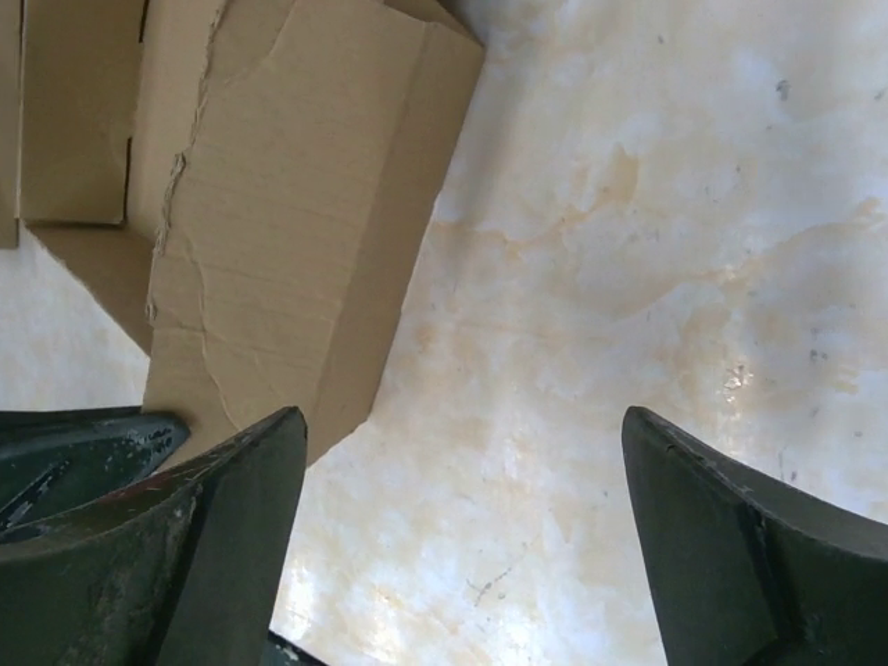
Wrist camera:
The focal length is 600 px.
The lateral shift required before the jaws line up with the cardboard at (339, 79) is 39 mm to the left.
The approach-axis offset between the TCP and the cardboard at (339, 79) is 99 mm.
